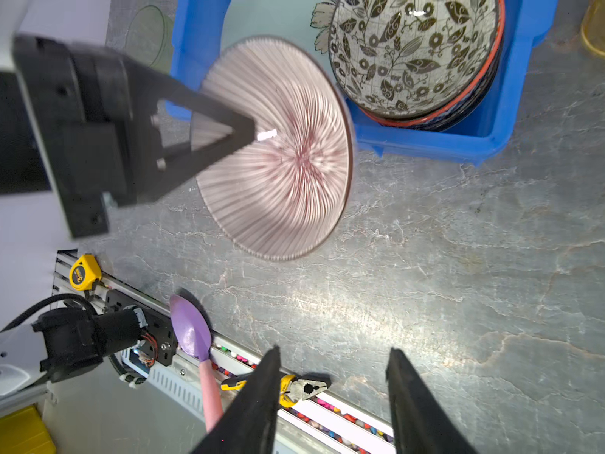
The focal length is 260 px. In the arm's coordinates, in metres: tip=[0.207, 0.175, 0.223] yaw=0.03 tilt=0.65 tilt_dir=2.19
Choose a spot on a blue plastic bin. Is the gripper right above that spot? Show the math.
Blue plastic bin: at (484, 140)
Spot straight below the gripper: (404, 275)
Gap right in the image ≈ 0.069 m
Gap up in the image ≈ 0.105 m
Image right, in the arm's axes = (cos(yaw), sin(yaw)) = (cos(0.03), sin(0.03)) = (1.000, 0.030)
Image up, in the arm's axes = (-sin(yaw), cos(yaw)) = (-0.030, 1.000)
Move = gap right · image right + gap up · image up = 0.069 · (1.000, 0.030) + 0.105 · (-0.030, 1.000) = (0.066, 0.107) m
Target = tip + move = (0.207, 0.175) + (0.066, 0.107) = (0.273, 0.282) m
Length of the move = √(0.066² + 0.107²) = 0.126 m
Lined up (within 0.02 m)? 0.126 ≥ 0.02, so no
